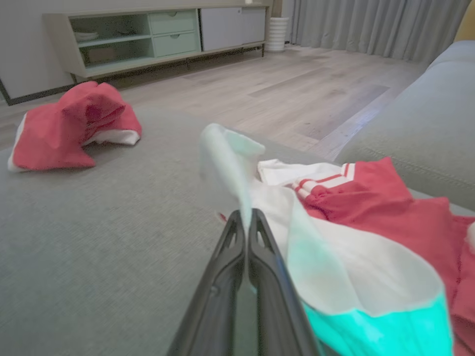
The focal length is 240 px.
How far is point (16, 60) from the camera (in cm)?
150.8
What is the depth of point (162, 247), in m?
0.21
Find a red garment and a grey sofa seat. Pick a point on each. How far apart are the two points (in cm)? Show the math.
Red garment: pixel (91, 116), depth ≈ 30.9 cm
Grey sofa seat: pixel (467, 130), depth ≈ 43.9 cm
Offset in the image plane ≈ 61.0 cm
Depth offset = 43.9 - 30.9 = 13.0 cm
Total distance = √(offset in the image plane² + depth offset²) = √(61.0² + 13.0²) = 62.4 cm
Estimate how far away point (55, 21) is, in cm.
145.8
